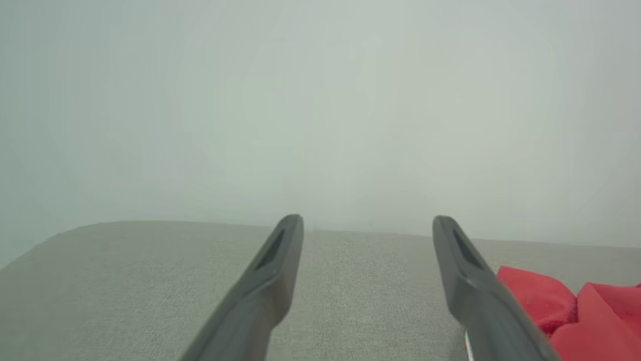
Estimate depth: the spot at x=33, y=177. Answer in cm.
That's 63.0 centimeters.
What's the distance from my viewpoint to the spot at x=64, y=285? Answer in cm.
About 33.7 centimeters.
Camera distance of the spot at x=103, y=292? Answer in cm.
The depth is 32.5 centimeters.
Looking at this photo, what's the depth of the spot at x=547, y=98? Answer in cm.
The depth is 59.1 centimeters.
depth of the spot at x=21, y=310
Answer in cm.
Close to 30.2 centimeters.
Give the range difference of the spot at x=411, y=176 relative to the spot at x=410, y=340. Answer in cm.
Roughly 36.1 centimeters.
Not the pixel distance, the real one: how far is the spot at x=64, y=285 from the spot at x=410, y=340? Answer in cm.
They're about 34.7 centimeters apart.
